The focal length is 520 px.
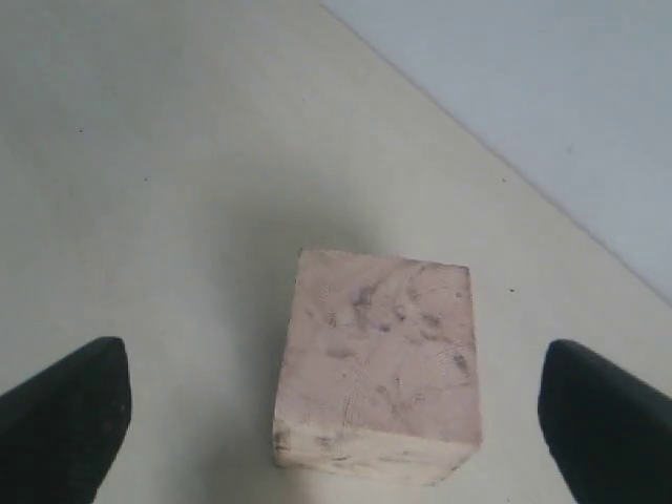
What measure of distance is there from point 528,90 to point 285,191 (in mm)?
167

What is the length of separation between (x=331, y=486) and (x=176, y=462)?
0.246 feet

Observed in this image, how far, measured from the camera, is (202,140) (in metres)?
0.376

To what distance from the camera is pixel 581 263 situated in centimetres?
33.1

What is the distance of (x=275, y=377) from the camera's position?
0.278 metres

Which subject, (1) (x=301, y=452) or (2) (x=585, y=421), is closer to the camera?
(2) (x=585, y=421)

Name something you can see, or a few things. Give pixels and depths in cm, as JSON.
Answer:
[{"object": "speckled largest cube", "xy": [378, 348], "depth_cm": 20.6}]

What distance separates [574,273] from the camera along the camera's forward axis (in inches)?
12.87

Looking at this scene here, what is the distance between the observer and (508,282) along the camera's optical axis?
0.321 meters

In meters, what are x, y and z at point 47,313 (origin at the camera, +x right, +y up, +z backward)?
(-0.161, -0.045, -0.293)

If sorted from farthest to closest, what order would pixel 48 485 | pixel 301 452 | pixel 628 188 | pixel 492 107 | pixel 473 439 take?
1. pixel 492 107
2. pixel 628 188
3. pixel 301 452
4. pixel 473 439
5. pixel 48 485

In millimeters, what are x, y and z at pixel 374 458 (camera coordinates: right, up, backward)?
(17, -95, -218)

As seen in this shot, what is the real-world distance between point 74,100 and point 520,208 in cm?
33.5

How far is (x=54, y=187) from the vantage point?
0.344 metres

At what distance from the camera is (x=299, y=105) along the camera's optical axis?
1.318 feet

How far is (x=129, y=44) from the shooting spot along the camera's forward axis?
0.433m

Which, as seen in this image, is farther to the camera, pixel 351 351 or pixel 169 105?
pixel 169 105

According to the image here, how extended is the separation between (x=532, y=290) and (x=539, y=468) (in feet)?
0.338
